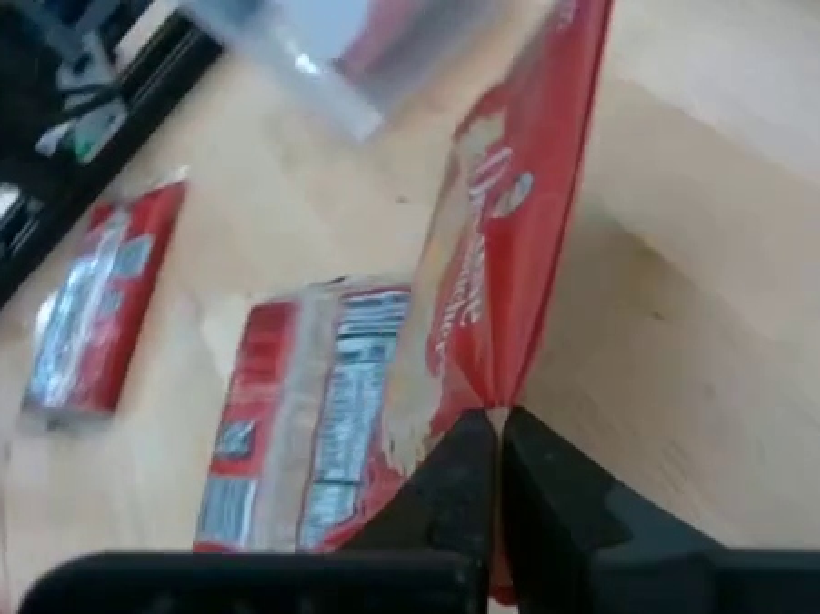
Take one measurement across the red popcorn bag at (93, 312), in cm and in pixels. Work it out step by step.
True span: about 15.7 cm
Endpoints: (58, 423), (130, 200)
Span in the image = sqrt((130 - 58)^2 + (423 - 200)^2) = 234 px
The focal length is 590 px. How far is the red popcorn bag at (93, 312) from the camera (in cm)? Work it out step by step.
Distance from the camera = focal length * true span / span in the image = 590 * 15.7 / 234 = 39.6 cm
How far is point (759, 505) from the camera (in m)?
0.165
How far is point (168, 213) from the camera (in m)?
0.386
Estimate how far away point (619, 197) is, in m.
0.223
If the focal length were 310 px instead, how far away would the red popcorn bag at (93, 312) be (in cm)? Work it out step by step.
Distance from the camera = focal length * true span / span in the image = 310 * 15.7 / 234 = 20.8 cm
